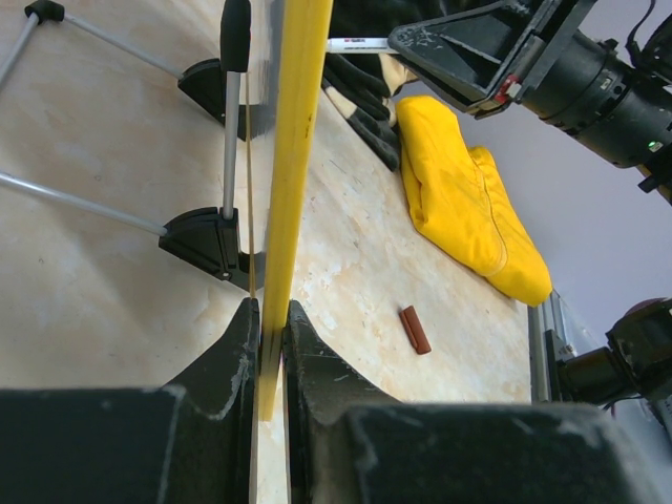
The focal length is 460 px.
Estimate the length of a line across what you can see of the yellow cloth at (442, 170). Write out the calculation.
Real size ≈ 29.5 cm
Endpoints: (406, 98), (504, 293)
Size in pixels = √((504 − 406)² + (293 − 98)²) = 218 px
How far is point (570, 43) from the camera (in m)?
0.303
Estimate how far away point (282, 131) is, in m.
0.076
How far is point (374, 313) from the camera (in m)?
0.363
